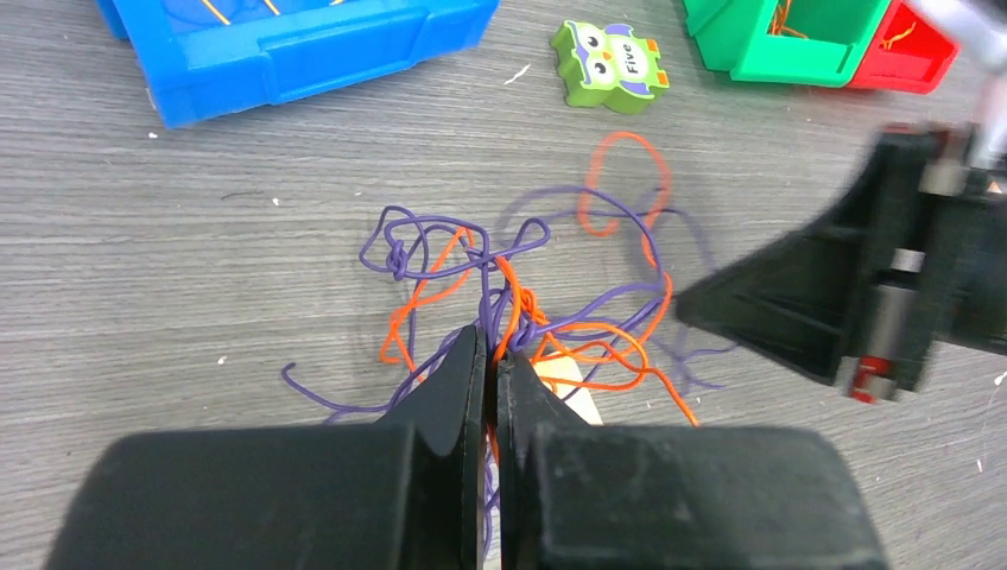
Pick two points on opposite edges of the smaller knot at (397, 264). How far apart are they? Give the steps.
Real size ≈ 1.8 cm
Edges: (397, 240), (397, 280)
Size in the image = 280 − 240 = 40 px
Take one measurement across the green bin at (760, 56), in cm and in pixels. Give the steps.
Real size ≈ 12.6 cm
Edges: (697, 43), (869, 43)
Size in the image = 869 − 697 = 172 px
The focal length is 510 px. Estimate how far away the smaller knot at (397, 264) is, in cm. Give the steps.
Distance = focal length × real size ÷ size in the image = 510 × 1.8 ÷ 40 = 22.9 cm
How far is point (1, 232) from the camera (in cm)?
18.8
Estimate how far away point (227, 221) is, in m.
0.219
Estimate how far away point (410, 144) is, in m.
0.263
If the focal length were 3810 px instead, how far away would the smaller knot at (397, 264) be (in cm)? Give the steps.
Distance = focal length × real size ÷ size in the image = 3810 × 1.8 ÷ 40 = 171.4 cm
